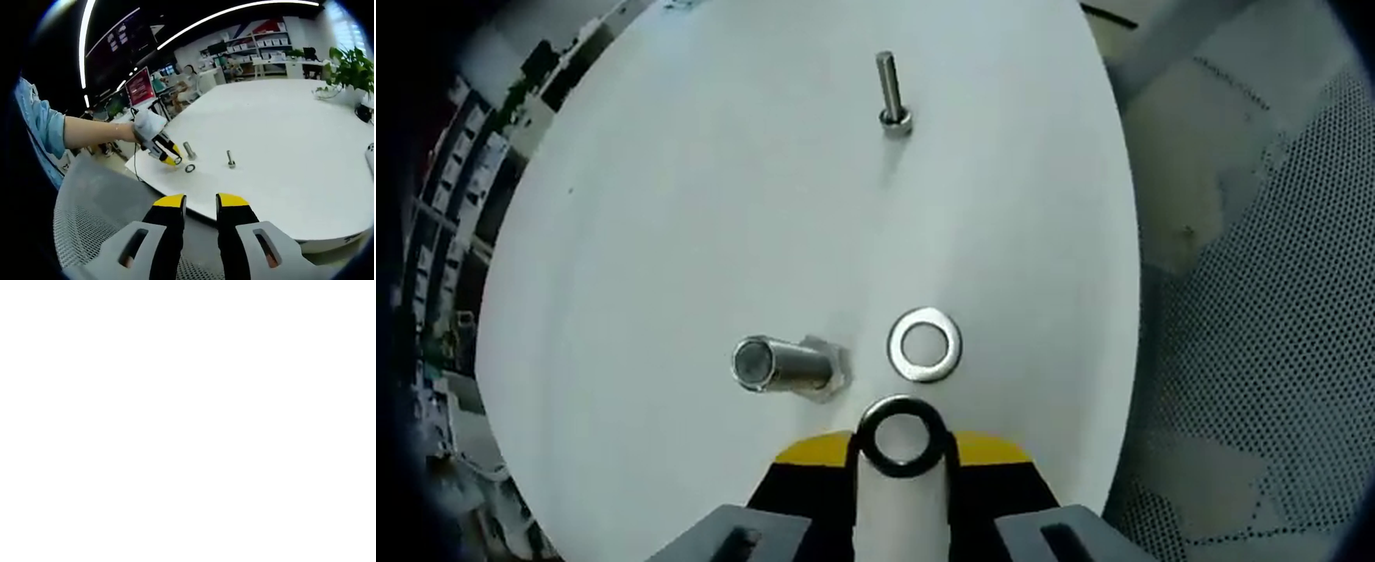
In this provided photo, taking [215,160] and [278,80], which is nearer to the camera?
[215,160]

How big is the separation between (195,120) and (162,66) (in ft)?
16.920

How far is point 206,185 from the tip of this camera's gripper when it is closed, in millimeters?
207

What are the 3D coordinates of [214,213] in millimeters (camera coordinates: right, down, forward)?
(44, 168, 245)

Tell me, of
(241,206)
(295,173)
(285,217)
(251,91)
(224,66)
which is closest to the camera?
(241,206)

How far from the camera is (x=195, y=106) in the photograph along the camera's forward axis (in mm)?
916

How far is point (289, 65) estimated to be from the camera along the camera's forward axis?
178.3 cm

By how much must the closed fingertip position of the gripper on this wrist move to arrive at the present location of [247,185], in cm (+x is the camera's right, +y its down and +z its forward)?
(11.7, 5.7, 14.2)

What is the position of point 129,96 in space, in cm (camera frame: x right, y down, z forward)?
(-57.1, -37.9, 92.5)

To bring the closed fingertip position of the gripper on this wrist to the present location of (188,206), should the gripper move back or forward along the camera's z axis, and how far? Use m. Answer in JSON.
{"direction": "forward", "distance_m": 0.156}

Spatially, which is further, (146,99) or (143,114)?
(146,99)

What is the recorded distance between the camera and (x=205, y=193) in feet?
0.988

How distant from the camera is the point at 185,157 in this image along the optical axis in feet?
1.496

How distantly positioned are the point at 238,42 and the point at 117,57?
15.696ft

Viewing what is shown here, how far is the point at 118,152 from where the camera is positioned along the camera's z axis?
312.5cm

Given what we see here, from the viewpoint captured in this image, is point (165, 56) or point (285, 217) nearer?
point (285, 217)

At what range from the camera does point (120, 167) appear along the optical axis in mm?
2372

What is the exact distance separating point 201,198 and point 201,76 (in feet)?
11.951

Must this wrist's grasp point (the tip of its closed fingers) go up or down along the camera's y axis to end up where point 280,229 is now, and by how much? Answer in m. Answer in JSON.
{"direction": "down", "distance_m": 0.119}

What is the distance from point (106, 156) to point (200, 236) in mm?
4374

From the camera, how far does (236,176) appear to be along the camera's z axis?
12.06 inches

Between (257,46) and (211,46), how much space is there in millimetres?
2109

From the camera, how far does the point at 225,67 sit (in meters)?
3.774

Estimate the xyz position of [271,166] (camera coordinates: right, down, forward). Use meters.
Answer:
(0.201, 0.071, 0.282)

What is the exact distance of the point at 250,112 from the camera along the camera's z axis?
0.550 meters

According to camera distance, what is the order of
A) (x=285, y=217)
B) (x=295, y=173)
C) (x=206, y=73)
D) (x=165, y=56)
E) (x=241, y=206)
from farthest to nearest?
1. (x=165, y=56)
2. (x=206, y=73)
3. (x=295, y=173)
4. (x=285, y=217)
5. (x=241, y=206)

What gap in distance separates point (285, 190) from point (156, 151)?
361 millimetres
